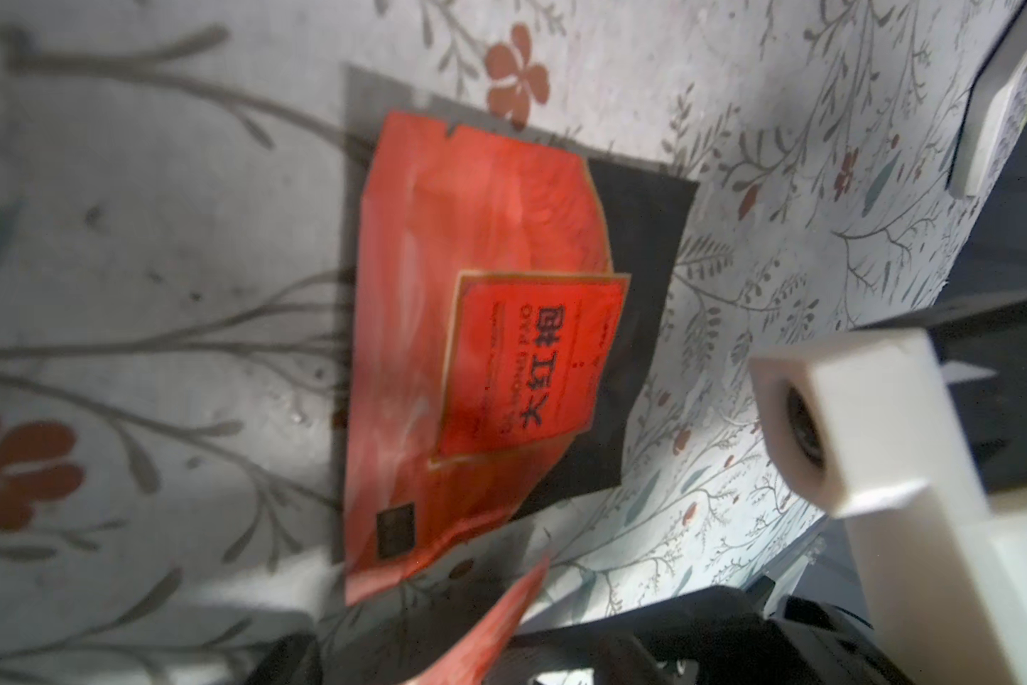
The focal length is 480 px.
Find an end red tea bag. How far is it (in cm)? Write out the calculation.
Location: (519, 243)
Opposite edges: (440, 555), (540, 145)
Apparent size = √((540 - 440)² + (555 - 145)²) = 422 px
Actual size ≈ 7.9 cm
Depth = focal length × actual size / apparent size = 480 × 7.9 / 422 = 9.0 cm
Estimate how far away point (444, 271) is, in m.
0.080
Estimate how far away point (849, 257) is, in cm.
22.6
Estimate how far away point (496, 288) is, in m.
0.088
